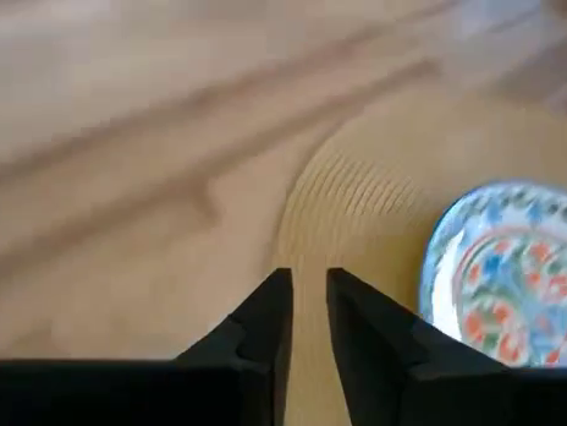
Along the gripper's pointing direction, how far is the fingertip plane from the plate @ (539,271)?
146 mm.
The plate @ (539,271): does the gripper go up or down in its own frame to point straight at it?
Down.
